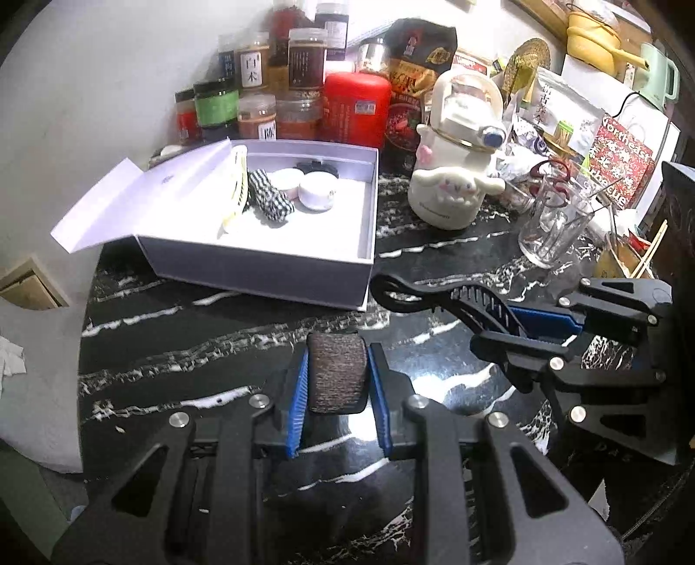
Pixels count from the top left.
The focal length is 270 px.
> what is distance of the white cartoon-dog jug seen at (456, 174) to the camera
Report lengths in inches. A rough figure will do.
It's about 9 inches away.
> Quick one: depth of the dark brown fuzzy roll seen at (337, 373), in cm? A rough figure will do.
About 11 centimetres from the camera.
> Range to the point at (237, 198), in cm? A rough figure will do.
I'd say 29 centimetres.
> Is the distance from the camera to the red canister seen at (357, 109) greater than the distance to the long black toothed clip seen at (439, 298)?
yes
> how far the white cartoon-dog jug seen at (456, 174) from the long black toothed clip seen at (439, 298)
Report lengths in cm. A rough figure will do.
Best guess: 17 centimetres.
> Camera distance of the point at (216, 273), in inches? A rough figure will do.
The point at (216, 273) sits about 9 inches away.
